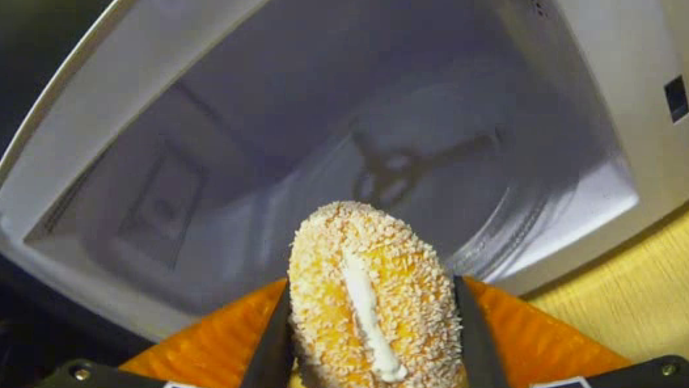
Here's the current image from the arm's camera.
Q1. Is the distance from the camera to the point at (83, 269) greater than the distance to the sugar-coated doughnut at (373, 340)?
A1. yes

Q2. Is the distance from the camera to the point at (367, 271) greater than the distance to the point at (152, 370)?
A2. yes

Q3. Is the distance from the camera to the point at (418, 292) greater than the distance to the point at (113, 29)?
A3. yes

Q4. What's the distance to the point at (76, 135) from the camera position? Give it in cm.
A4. 11.6 centimetres

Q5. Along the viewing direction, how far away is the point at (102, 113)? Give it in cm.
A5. 10.9 centimetres

